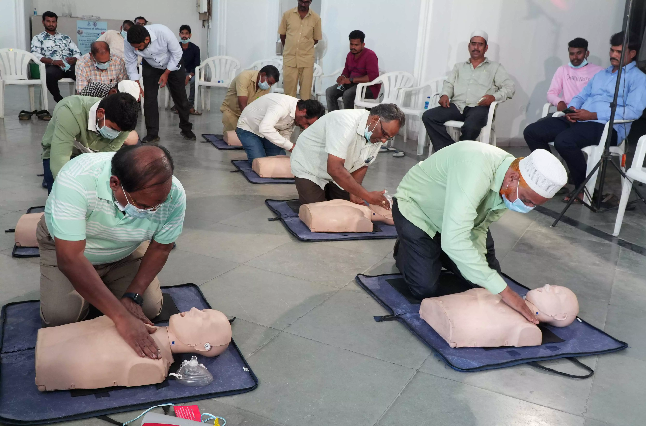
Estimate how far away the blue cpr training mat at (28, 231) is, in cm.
308.2
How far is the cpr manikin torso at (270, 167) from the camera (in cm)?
514.1
